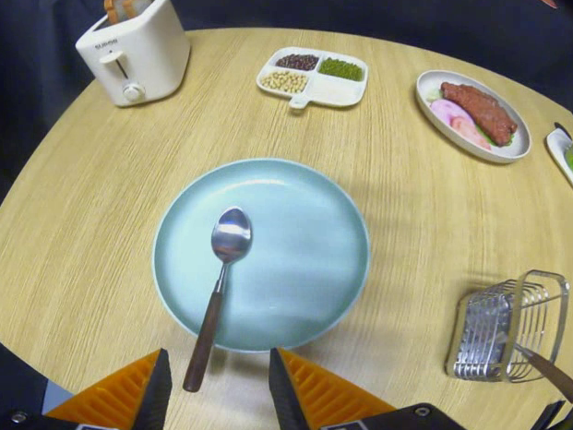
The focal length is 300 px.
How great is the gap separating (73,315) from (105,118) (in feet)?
1.258

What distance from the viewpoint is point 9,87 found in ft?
1.654

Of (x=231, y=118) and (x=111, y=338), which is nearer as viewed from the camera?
(x=111, y=338)

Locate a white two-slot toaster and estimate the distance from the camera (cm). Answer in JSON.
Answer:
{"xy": [137, 53], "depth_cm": 34.5}

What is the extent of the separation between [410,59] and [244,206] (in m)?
0.497

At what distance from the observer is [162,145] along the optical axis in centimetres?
39.3

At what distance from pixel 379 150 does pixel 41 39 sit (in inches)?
36.55

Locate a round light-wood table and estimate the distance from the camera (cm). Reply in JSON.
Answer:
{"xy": [81, 257], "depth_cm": 30.4}

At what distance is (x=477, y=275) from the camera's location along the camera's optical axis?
280 millimetres

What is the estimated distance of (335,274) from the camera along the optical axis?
27.9 cm

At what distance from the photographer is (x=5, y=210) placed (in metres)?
0.347

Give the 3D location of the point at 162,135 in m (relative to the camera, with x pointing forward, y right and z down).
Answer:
(0.403, -0.175, -0.138)

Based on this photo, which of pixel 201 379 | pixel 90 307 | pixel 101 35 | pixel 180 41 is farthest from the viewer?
pixel 180 41

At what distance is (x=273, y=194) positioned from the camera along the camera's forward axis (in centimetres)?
32.7

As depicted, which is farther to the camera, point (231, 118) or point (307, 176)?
point (231, 118)

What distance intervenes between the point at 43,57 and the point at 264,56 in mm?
666

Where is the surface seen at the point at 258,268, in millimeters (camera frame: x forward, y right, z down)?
(291, -26, 59)

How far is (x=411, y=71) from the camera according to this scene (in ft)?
1.543

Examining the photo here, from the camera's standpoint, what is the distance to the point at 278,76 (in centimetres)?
44.4
